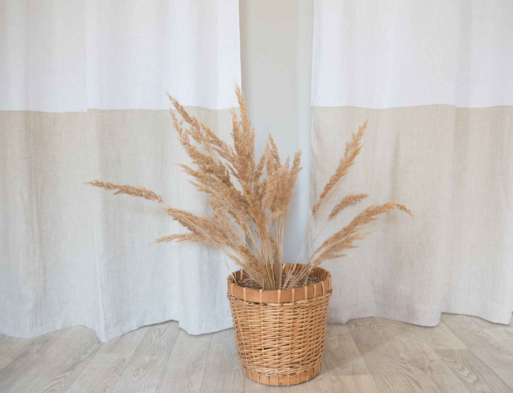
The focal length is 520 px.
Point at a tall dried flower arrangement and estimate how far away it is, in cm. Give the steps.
Position in the image: (256, 199)
Edges: (85, 183), (364, 237)
Apparent span = sqrt((364 - 85)**2 + (237 - 183)**2) = 284 px
True span ~ 73.5 cm
Depth = focal length * true span / apparent span = 520 * 73.5 / 284 = 134.6 cm
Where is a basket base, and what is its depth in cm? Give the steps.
Position in the image: (283, 377)
Edges: (248, 377), (318, 372)
Apparent span = sqrt((318 - 248)**2 + (377 - 372)**2) = 70 px
True span ~ 17.8 cm
Depth = focal length * true span / apparent span = 520 * 17.8 / 70 = 132.2 cm
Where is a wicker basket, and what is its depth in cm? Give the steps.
Position in the image: (280, 328)
Edges: (271, 384), (291, 264)
Apparent span = sqrt((291 - 271)**2 + (384 - 264)**2) = 122 px
True span ~ 30.4 cm
Depth = focal length * true span / apparent span = 520 * 30.4 / 122 = 129.6 cm
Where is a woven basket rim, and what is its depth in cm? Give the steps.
Position in the image: (281, 293)
Edges: (228, 292), (330, 284)
Apparent span = sqrt((330 - 228)**2 + (292 - 284)**2) = 102 px
True span ~ 25.3 cm
Depth = focal length * true span / apparent span = 520 * 25.3 / 102 = 129.0 cm
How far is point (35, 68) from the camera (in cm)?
153.3
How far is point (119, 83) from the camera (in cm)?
151.1
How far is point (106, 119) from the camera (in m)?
1.494
